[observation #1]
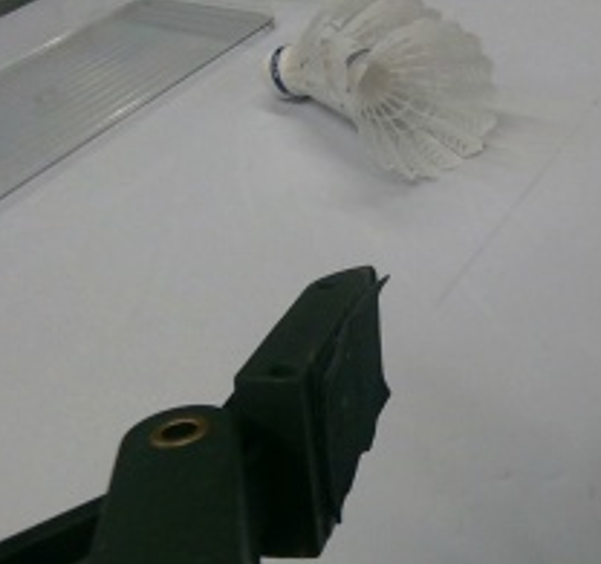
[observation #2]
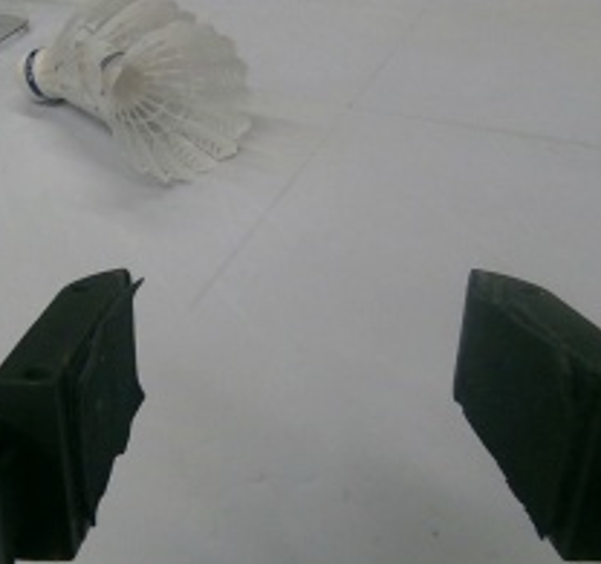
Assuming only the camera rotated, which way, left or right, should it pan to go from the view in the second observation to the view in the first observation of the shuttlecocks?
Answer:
left
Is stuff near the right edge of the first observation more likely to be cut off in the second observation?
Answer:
no
